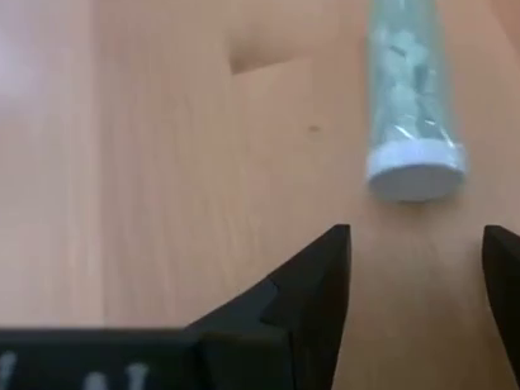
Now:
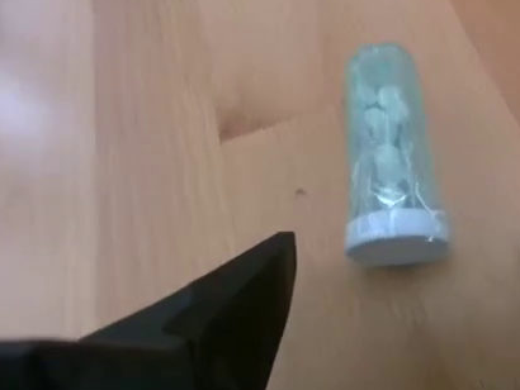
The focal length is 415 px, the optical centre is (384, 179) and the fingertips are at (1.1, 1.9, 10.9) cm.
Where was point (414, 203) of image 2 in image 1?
[435, 134]
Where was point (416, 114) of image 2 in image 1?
[437, 55]
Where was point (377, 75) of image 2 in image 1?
[398, 18]
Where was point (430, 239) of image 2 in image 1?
[451, 166]
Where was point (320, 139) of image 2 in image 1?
[333, 80]
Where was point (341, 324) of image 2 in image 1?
[356, 256]
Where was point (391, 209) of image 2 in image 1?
[413, 140]
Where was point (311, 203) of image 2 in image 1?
[326, 139]
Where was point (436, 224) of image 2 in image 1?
[456, 154]
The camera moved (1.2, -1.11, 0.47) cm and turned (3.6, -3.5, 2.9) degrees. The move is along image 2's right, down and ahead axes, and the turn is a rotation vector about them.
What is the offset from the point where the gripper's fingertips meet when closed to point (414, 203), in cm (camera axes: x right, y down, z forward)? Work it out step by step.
Match in image 1: (435, 134)
Lens distortion: small
With the camera's turn undone = (435, 134) rotated by (-3.6, 3.5, -2.9) degrees = (459, 157)
Disparity in y = 157 − 203 = -46 px
Pixels from centre = 157 − 179 = -22 px
Depth = (focal length × move down − pixels from centre × move ahead) ÷ disparity = (415 × (-1.11) − (-22) × 0.47) ÷ (-46) = (-460.65 − (-10.34)) ÷ (-46) = -450.31 ÷ (-46) = 9.8 cm
Right of the camera = (x − centre x) × depth ÷ focal length = (414 − 384) × 9.8 ÷ 415 = 0.7 cm
Down from the camera = (y − centre y) × depth ÷ focal length = (203 − 179) × 9.8 ÷ 415 = 0.6 cm
From the fingertips = (right, down, depth) − fingertips = (0.7, 0.6, 9.8) − (1.1, 1.9, 10.9) = (-0.4, -1.3, -1.1) cm
If I closed now, would that point be between the fingertips? maybe
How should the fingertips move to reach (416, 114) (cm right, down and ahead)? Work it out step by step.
Match in image 1: (437, 55)
Lens distortion: small
With the camera's turn undone = (437, 55) rotated by (-3.6, 3.5, -2.9) degrees = (456, 79)
Disparity in x = 456 − 416 = 40 px
Pixels from centre = 456 − 384 = 72 px
Depth = (focal length × move right − pixels from centre × move ahead) ÷ disparity = (415 × 1.2 − 72 × 0.47) ÷ 40 = (498 − 33.84) ÷ 40 = 464.16 ÷ 40 = 11.6 cm
Right of the camera = (x − centre x) × depth ÷ focal length = (416 − 384) × 11.6 ÷ 415 = 0.9 cm
Down from the camera = (y − centre y) × depth ÷ focal length = (114 − 179) × 11.6 ÷ 415 = -1.8 cm
From the fingertips = (right, down, depth) − fingertips = (0.9, -1.8, 11.6) − (1.1, 1.9, 10.9) = (-0.2, -3.7, 0.7) cm
If I closed now, would that point be between the fingertips? no
